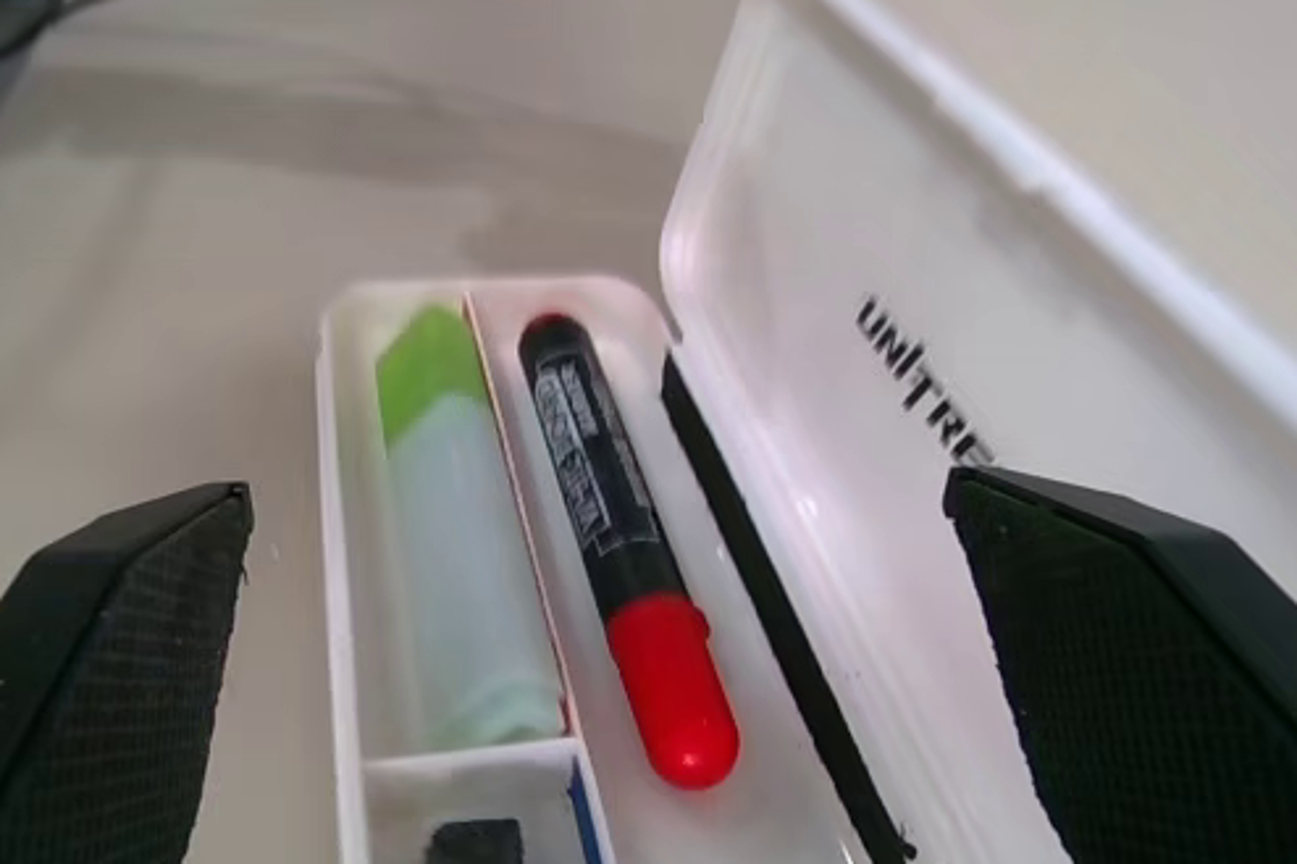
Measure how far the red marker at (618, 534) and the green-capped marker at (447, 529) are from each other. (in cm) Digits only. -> 3
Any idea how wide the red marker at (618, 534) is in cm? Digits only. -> 2
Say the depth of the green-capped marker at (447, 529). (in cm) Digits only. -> 21
